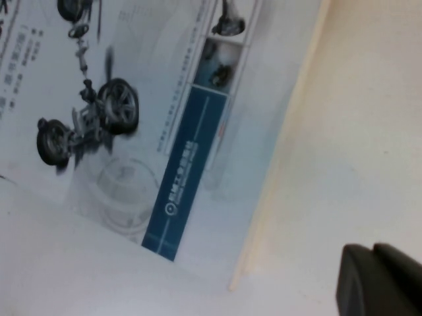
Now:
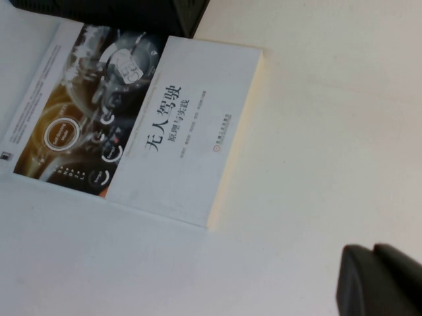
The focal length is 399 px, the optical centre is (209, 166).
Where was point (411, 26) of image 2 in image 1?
out of view
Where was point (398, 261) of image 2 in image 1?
on the gripper
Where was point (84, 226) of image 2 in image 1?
[112, 277]
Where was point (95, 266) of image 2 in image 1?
out of view
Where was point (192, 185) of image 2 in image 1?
[278, 230]
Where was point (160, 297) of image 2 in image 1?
out of view
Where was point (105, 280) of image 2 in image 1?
out of view
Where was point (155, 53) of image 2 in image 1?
out of view
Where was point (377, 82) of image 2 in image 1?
out of view
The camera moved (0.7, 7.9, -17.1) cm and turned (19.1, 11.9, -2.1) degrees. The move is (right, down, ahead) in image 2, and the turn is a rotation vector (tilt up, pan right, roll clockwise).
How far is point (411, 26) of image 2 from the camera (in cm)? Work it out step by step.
Match in image 1: out of view, so can't triangulate
Depth by eye ~ 38.3 cm
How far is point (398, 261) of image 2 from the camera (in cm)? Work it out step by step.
Match in image 1: it moves with the camera, so can't triangulate
Depth by eye ~ 10.2 cm
